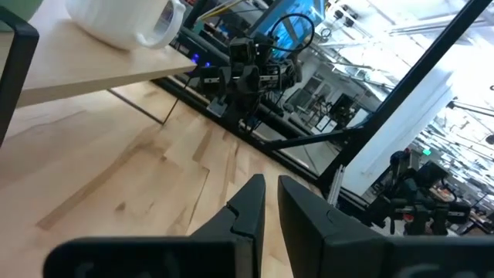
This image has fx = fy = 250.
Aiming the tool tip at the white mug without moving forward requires 14.9 centimeters to the left and 8.7 centimeters up.
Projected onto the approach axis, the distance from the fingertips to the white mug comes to 19.5 centimeters.
